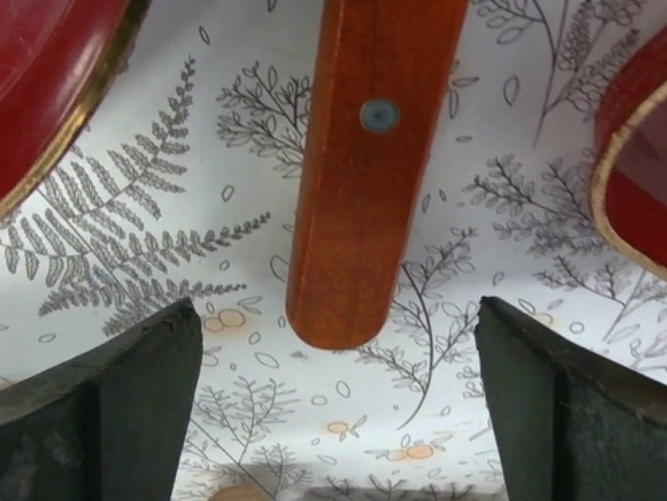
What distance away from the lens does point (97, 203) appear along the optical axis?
0.139 meters

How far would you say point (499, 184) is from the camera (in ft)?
0.454

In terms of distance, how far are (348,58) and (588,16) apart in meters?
0.049

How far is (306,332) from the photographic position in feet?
0.474

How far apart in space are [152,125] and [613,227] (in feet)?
0.327

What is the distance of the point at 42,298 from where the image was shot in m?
0.164

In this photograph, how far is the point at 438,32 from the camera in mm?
93

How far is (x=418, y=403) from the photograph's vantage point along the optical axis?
21.4cm

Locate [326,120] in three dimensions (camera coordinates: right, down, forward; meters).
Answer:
(-0.001, -0.023, 0.104)

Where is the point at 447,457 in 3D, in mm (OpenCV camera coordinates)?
(49, 89, 251)

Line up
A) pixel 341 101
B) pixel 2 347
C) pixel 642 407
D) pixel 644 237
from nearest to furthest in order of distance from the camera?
pixel 642 407 → pixel 341 101 → pixel 644 237 → pixel 2 347

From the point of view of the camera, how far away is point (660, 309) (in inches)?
6.99

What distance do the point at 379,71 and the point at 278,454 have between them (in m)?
0.187

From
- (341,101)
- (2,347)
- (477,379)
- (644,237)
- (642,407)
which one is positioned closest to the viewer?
(642,407)

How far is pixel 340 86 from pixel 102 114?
5.4cm

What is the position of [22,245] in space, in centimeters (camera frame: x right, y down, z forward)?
(-7.9, -0.1, 14.8)

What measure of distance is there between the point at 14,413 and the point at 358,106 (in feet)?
0.230

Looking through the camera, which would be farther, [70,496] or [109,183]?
[109,183]

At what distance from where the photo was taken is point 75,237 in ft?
0.480

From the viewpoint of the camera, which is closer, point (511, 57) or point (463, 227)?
point (511, 57)

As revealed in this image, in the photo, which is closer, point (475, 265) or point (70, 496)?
point (70, 496)

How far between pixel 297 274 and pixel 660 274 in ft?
0.273

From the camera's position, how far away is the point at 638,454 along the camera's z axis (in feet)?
0.219
